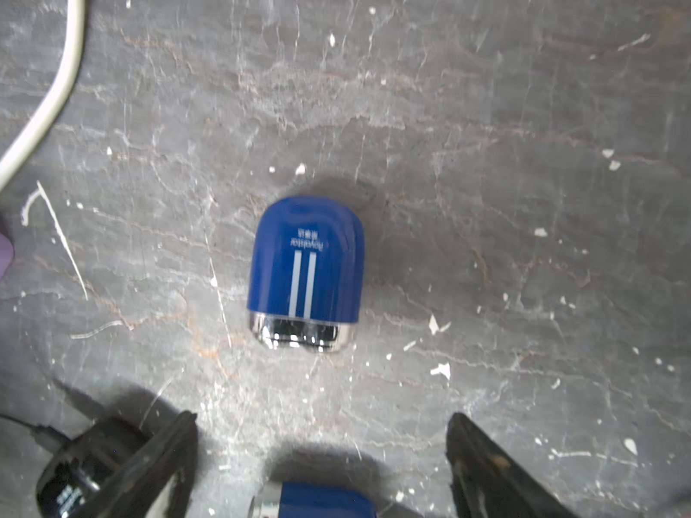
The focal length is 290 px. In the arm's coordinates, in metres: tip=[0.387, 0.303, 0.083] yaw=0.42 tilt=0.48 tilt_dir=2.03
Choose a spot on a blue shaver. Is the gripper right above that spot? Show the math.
Blue shaver: pixel (308, 257)
Going straight down, the gripper lands at: (330, 355)
Error right in the image ≈ -0.011 m
Error up in the image ≈ 0.052 m
Image right, in the arm's axes = (cos(yaw), sin(yaw)) = (cos(0.42), sin(0.42)) = (0.913, 0.408)
Image up, in the arm's axes = (-sin(yaw), cos(yaw)) = (-0.408, 0.913)
Move = error right * image right + error up * image up = -0.011 * (0.913, 0.408) + 0.052 * (-0.408, 0.913) = (-0.031, 0.043) m
New position = tip + move = (0.387, 0.303) + (-0.031, 0.043) = (0.356, 0.346) m
Distance to move = sqrt((-0.031)^2 + 0.043^2) = 0.053 m
Lined up (within 0.02 m)? 0.053 >= 0.02, so no
